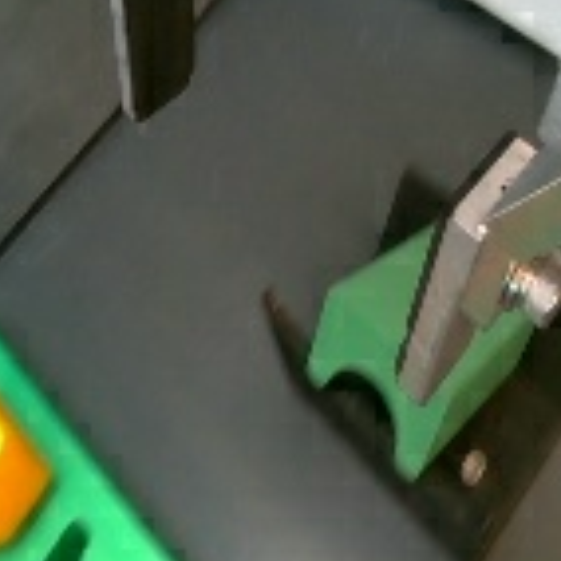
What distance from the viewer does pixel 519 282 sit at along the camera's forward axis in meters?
0.109

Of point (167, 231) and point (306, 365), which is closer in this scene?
point (306, 365)

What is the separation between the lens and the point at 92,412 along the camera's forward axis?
1.196 ft

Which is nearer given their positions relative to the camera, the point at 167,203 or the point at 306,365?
the point at 306,365

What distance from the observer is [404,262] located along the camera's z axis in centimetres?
28.7

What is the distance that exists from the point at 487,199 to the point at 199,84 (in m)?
0.372

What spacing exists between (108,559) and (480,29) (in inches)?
13.15

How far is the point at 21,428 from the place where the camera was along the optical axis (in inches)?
11.65

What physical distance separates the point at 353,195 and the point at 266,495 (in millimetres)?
149

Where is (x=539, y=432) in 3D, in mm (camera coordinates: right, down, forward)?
(125, 56, 306)

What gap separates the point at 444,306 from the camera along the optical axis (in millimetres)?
114

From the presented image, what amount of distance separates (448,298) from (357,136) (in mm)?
303

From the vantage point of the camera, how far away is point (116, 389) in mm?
368

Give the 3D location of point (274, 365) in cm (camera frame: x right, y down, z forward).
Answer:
(-0.4, 3.7, 35.5)

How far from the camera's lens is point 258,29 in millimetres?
460

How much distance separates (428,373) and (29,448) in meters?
0.221

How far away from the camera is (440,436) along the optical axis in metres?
0.247

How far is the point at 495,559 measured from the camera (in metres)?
0.293

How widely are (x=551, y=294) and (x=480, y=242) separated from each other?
0.054 feet

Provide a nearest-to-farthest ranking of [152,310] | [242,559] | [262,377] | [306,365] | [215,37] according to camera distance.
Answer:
[306,365] → [242,559] → [262,377] → [152,310] → [215,37]

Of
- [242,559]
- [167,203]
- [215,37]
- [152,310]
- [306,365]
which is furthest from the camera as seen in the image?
[215,37]

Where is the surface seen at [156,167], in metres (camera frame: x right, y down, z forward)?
(-0.087, -0.058, 0.429)

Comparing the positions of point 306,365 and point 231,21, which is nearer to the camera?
point 306,365
